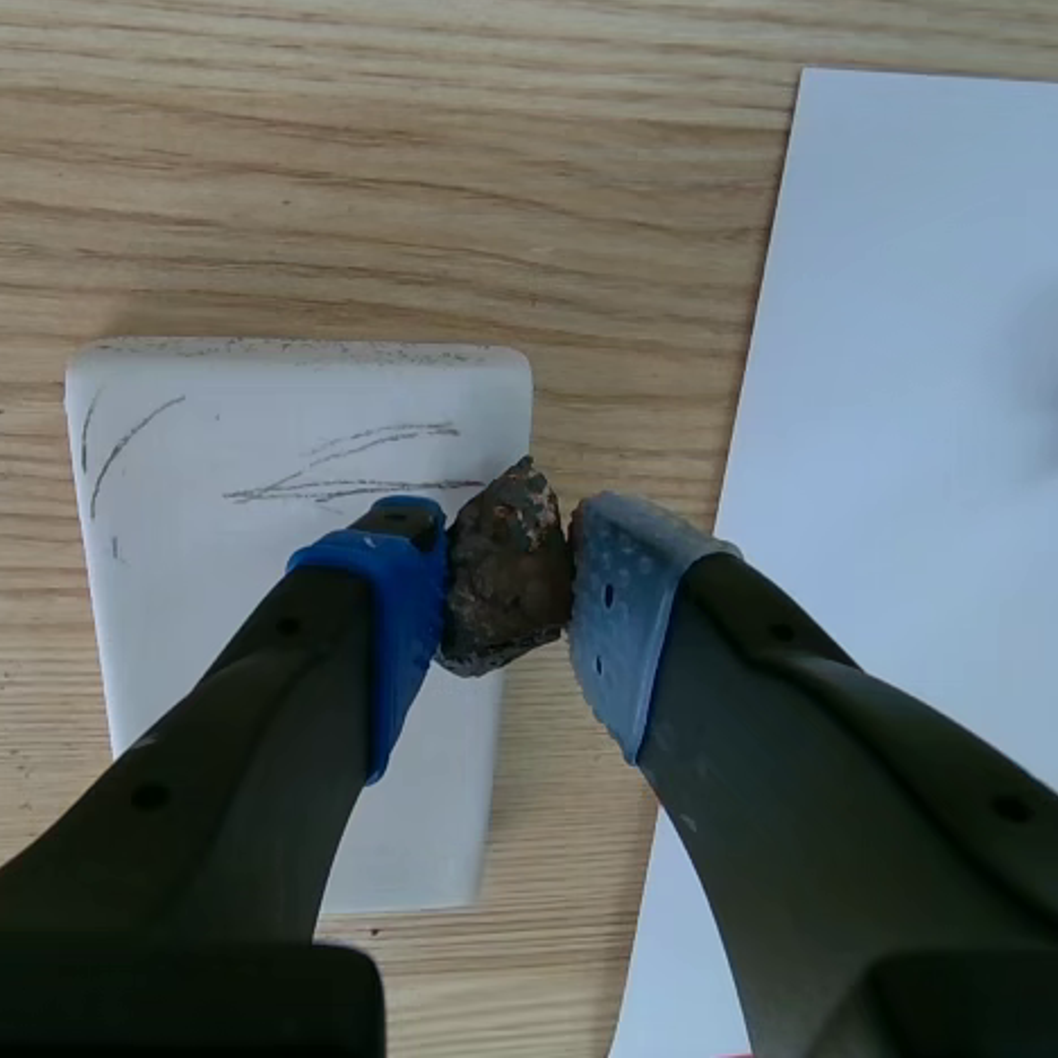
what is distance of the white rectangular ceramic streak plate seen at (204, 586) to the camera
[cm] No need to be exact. It's roughly 12 centimetres from the lens.
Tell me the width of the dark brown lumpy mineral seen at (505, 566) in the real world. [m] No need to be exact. About 0.02 metres across.
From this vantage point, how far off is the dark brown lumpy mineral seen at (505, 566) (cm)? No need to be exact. Maybe 13 centimetres.
